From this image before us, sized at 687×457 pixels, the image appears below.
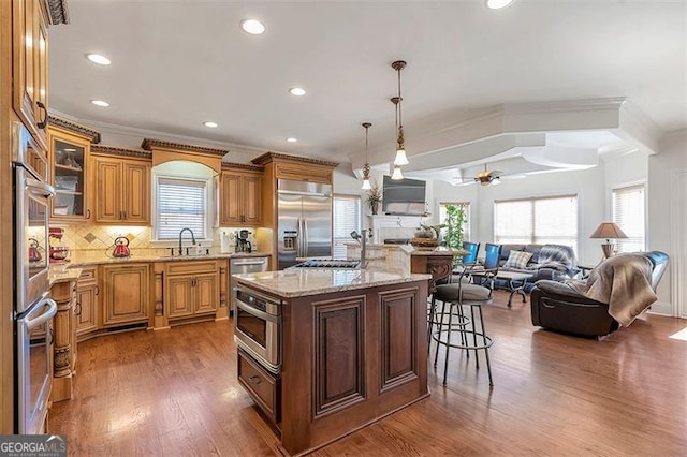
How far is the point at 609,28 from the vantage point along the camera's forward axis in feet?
7.75

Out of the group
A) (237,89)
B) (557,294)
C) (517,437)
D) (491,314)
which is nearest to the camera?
(517,437)

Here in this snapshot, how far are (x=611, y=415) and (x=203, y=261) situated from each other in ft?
14.5

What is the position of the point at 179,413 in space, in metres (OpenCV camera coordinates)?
(-1.12, 1.27, 2.28)

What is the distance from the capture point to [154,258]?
4.23 metres

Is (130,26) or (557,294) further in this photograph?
(557,294)

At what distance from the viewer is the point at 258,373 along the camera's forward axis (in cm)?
216

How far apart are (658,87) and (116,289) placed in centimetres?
631

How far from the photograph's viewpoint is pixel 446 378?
2.77 meters

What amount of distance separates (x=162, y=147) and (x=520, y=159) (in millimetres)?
6031

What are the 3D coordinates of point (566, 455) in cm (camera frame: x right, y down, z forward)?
(123, 126, 184)

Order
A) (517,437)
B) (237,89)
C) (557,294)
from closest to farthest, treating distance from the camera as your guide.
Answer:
(517,437) → (237,89) → (557,294)

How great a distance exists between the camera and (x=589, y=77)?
10.2ft

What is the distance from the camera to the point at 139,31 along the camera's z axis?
2.41 m

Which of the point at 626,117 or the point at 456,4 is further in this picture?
the point at 626,117

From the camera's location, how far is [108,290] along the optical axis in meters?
3.93

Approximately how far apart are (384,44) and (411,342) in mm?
2249

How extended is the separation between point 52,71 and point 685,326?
25.4 ft

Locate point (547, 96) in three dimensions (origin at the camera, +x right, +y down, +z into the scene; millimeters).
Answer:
(2145, -1390, 3490)

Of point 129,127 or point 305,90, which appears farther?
point 129,127

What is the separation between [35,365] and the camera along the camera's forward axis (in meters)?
1.44

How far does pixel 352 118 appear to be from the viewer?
169 inches

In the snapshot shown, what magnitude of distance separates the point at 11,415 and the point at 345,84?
3175mm
